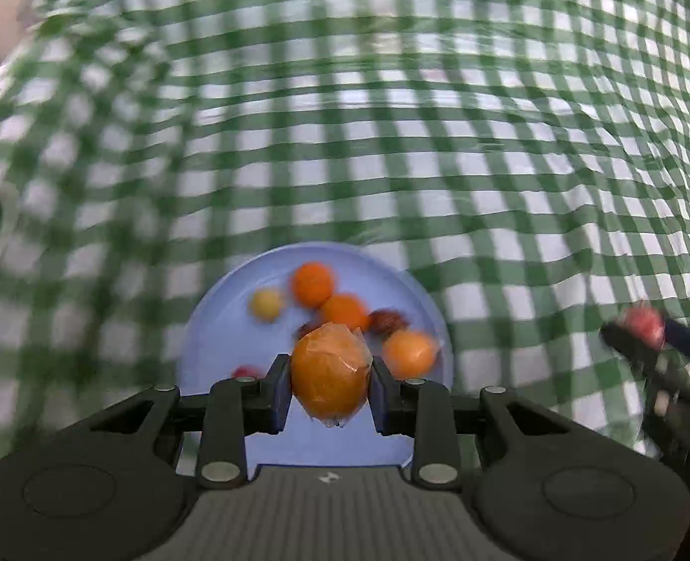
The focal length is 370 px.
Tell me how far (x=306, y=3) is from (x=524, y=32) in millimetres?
339

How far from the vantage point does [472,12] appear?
42.4 centimetres

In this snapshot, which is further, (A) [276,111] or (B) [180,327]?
(A) [276,111]

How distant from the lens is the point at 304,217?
34.7cm

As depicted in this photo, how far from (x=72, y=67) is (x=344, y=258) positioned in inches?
14.19

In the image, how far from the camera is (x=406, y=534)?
0.147 ft

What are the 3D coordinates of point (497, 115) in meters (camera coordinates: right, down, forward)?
(0.205, -0.218, 0.427)

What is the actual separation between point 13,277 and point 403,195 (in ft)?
1.182

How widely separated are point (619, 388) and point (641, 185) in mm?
302

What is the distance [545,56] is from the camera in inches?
17.69

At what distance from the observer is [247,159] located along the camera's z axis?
0.380 meters

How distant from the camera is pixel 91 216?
272 mm

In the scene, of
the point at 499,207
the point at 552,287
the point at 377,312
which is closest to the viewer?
the point at 377,312

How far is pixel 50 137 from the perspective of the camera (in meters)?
0.246

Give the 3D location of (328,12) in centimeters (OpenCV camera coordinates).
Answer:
(-2.0, -37.5, 41.8)

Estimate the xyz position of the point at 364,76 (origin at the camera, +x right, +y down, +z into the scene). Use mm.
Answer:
(29, -278, 452)

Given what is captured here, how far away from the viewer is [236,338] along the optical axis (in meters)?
0.283

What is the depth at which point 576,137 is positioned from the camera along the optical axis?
1.337 feet

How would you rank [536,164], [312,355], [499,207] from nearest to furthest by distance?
[312,355], [499,207], [536,164]

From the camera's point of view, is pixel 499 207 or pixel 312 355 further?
pixel 499 207

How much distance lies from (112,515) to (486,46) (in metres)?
0.622

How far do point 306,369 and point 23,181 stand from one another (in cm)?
29.7

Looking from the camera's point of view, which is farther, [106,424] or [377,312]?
[377,312]
